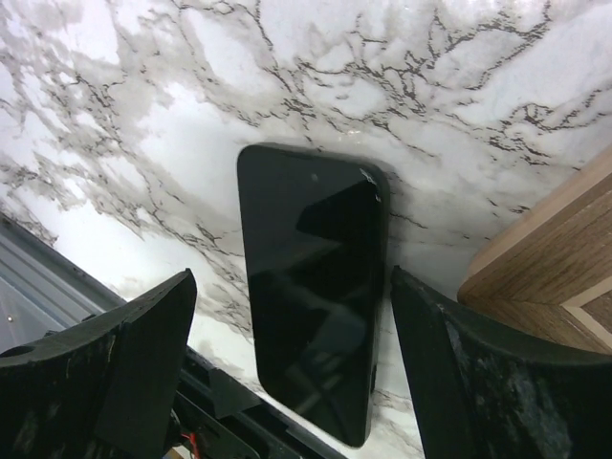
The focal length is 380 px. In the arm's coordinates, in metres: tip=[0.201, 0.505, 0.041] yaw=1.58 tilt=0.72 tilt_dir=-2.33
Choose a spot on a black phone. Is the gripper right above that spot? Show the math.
Black phone: at (313, 207)
Where the gripper would land: (311, 267)
Offset right in the picture ≈ 0.001 m
Offset up in the picture ≈ 0.027 m
Picture right, in the arm's axes = (cos(yaw), sin(yaw)) = (cos(1.58), sin(1.58)) = (-0.009, 1.000)
Picture up, in the arm's axes = (-sin(yaw), cos(yaw)) = (-1.000, -0.009)
Move = offset right × picture right + offset up × picture up = 0.001 × (-0.009, 1.000) + 0.027 × (-1.000, -0.009) = (-0.027, 0.001) m
Goal = tip + move = (0.201, 0.505) + (-0.027, 0.001) = (0.174, 0.506) m
Distance to move = √((-0.027)² + 0.001²) = 0.027 m
Lined up (within 0.02 m)? 0.027 ≥ 0.02, so no
